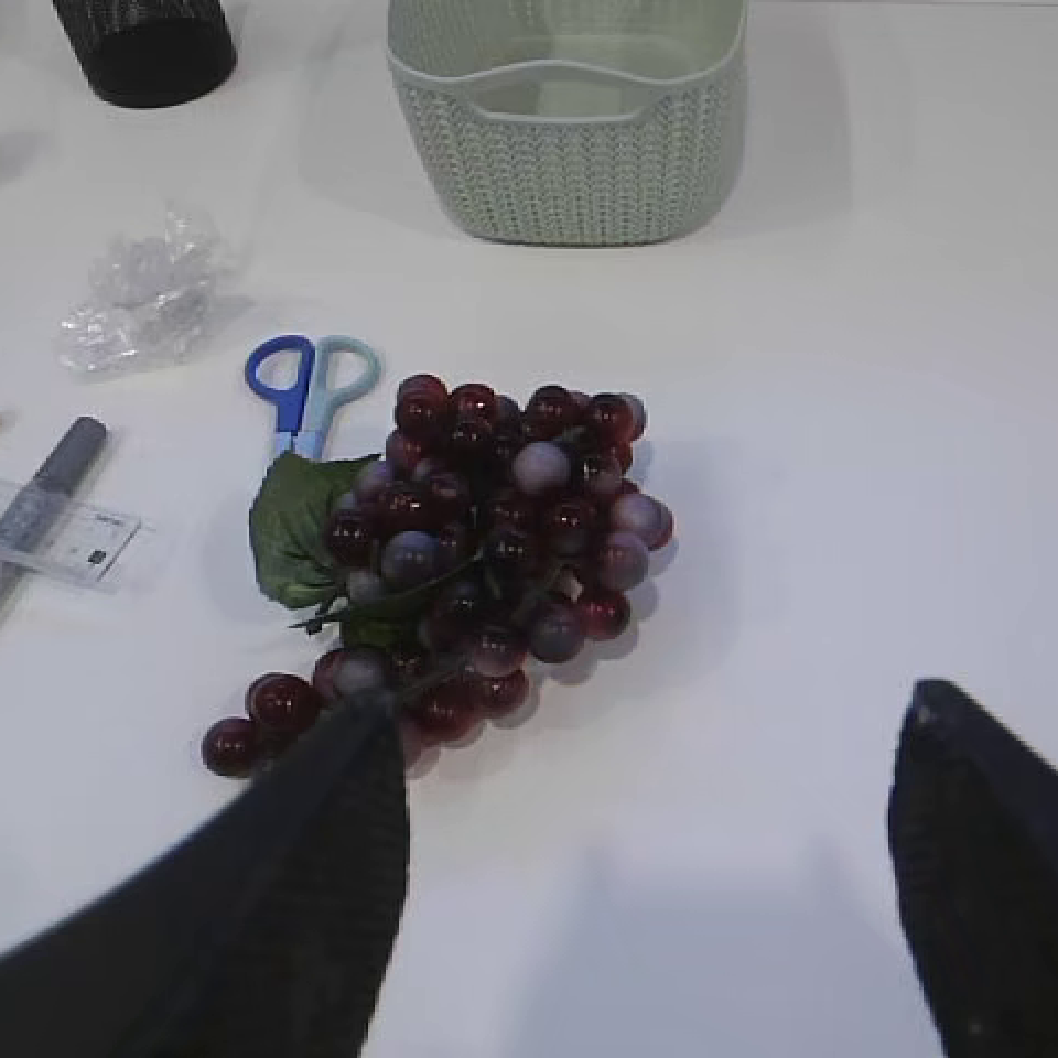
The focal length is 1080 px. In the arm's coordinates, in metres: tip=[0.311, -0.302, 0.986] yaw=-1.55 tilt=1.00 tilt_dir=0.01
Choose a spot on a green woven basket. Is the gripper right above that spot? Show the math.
Green woven basket: at (574, 122)
Where the gripper would land: (621, 1009)
Offset right in the image: about -0.018 m
Offset up in the image: about 0.323 m
Image right, in the arm's axes = (cos(yaw), sin(yaw)) = (cos(-1.55), sin(-1.55)) = (0.021, -1.000)
Image up, in the arm's axes = (-sin(yaw), cos(yaw)) = (1.000, 0.021)
Move = offset right * image right + offset up * image up = -0.018 * (0.021, -1.000) + 0.323 * (1.000, 0.021) = (0.323, 0.025) m
Target = tip + move = (0.311, -0.302) + (0.323, 0.025) = (0.634, -0.277) m
Length of the move = sqrt(0.323^2 + 0.025^2) = 0.324 m
Lined up (within 0.02 m)? 0.324 >= 0.02, so no
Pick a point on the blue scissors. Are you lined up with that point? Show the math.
Blue scissors: at (305, 406)
Where the gripper would land: (621, 1009)
Offset right in the image: about -0.129 m
Offset up in the image: about 0.230 m
Image right, in the arm's axes = (cos(yaw), sin(yaw)) = (cos(-1.55), sin(-1.55)) = (0.021, -1.000)
Image up, in the arm's axes = (-sin(yaw), cos(yaw)) = (1.000, 0.021)
Move = offset right * image right + offset up * image up = -0.129 * (0.021, -1.000) + 0.230 * (1.000, 0.021) = (0.227, 0.134) m
Target = tip + move = (0.311, -0.302) + (0.227, 0.134) = (0.538, -0.168) m
Length of the move = sqrt(0.227^2 + 0.134^2) = 0.264 m
Lined up (within 0.02 m)? 0.264 >= 0.02, so no
